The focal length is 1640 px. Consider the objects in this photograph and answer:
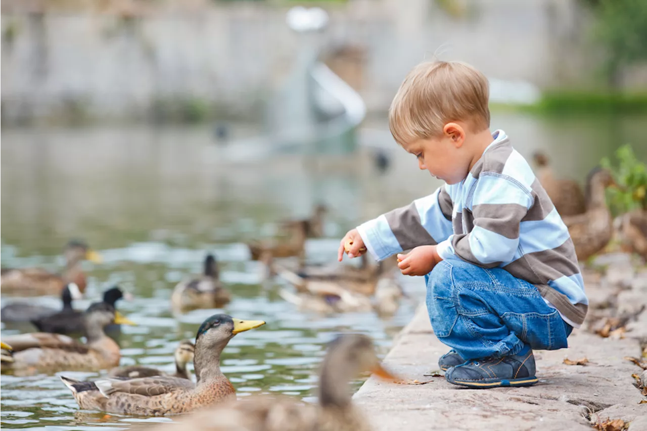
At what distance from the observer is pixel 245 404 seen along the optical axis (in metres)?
4.91

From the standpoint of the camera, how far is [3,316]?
12.6 meters

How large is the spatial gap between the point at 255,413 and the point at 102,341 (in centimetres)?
625

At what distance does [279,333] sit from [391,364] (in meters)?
3.83

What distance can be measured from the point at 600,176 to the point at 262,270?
3.40m

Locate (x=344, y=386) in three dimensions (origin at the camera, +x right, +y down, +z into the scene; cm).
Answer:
(7, 57, 545)

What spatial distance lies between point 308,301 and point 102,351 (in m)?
3.00

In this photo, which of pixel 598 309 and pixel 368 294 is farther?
pixel 368 294

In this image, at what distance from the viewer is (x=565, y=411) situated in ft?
20.9

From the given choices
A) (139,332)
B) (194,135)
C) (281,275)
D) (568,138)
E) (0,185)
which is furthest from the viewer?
(194,135)

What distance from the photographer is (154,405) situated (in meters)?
8.73

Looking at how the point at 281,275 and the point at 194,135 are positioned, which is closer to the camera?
the point at 281,275

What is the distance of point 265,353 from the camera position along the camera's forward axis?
35.2 feet

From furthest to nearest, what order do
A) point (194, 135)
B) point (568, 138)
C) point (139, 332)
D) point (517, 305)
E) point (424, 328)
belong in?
1. point (194, 135)
2. point (568, 138)
3. point (139, 332)
4. point (424, 328)
5. point (517, 305)

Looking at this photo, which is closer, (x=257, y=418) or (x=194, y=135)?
(x=257, y=418)

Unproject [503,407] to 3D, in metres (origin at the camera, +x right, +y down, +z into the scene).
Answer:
(0.71, 0.75, 6.44)

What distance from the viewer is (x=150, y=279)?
1541 cm

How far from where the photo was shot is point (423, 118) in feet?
22.6

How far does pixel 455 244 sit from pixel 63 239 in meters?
13.8

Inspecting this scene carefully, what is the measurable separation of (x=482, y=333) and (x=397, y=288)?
675 centimetres

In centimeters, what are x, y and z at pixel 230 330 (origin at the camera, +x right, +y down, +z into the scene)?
(-52, 65, 923)

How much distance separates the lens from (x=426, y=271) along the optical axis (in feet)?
23.4

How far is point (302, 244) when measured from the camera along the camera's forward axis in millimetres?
17569
